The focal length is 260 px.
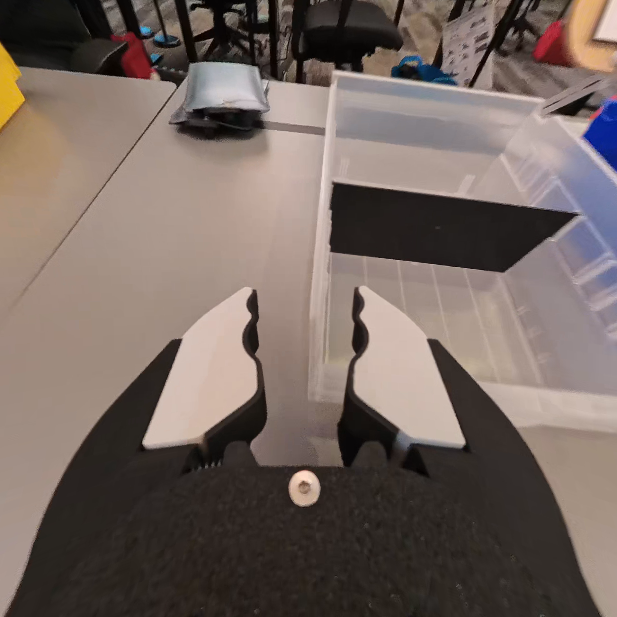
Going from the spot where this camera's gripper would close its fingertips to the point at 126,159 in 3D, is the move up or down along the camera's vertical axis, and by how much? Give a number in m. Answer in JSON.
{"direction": "up", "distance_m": 0.175}

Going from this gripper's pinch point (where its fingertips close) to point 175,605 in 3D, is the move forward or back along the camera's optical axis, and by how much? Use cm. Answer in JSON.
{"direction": "back", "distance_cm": 10.6}

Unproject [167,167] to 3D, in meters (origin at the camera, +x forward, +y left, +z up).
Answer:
(0.318, 0.174, 0.174)

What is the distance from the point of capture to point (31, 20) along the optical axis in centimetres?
62.4

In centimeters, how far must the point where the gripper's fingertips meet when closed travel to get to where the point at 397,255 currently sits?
15.5

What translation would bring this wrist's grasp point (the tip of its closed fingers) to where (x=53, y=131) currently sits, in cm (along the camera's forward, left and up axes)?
(20.8, 34.5, 23.0)

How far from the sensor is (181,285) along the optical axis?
230 millimetres

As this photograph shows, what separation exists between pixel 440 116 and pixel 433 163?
6.4cm

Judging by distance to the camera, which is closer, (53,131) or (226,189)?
(226,189)

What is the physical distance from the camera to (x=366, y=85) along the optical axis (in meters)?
0.26

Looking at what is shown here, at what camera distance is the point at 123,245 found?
249 millimetres

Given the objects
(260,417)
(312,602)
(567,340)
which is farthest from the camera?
(567,340)

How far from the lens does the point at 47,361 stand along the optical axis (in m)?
0.19

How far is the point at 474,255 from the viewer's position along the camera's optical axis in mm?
249

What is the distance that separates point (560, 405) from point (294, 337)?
0.17 m

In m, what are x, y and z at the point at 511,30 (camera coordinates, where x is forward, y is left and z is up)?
(3.448, -2.703, 3.709)

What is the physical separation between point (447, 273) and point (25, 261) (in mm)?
394

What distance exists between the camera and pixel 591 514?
0.16m

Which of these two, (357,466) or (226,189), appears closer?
(357,466)

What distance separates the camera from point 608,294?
0.577 feet

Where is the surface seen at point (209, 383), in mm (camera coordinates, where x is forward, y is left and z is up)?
(75, 29, -22)

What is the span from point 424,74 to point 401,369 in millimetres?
2565

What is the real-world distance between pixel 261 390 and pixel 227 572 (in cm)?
3.7

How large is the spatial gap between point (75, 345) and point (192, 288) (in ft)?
0.30

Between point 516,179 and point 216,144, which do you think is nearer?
point 516,179

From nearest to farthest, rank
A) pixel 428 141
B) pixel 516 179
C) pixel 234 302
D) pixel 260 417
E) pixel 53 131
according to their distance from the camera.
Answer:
pixel 260 417 < pixel 234 302 < pixel 516 179 < pixel 428 141 < pixel 53 131

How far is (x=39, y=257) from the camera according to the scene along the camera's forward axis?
234 millimetres
